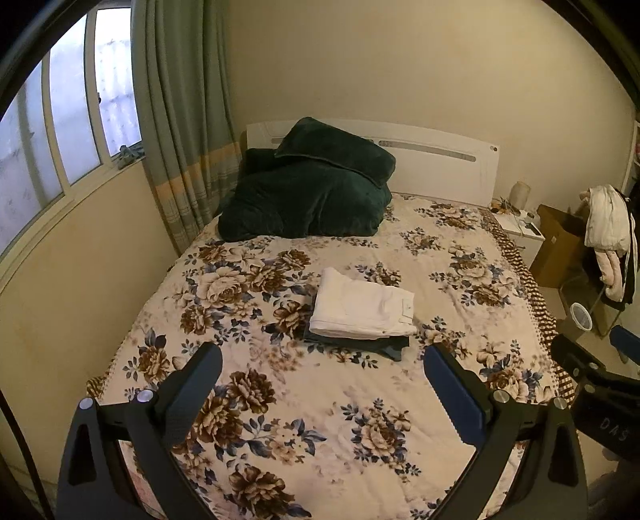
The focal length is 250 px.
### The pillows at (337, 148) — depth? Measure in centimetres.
Roughly 121.3 centimetres from the viewpoint.

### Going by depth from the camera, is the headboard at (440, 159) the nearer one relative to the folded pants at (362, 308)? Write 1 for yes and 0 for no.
0

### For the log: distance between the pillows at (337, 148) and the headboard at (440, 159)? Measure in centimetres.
Roughly 68.9 centimetres.

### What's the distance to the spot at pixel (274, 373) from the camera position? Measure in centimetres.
About 63.7 centimetres from the camera.

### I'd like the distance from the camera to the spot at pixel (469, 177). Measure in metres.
Close to 1.342 metres.

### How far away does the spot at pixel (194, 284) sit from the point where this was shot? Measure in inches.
Close to 34.8 inches.

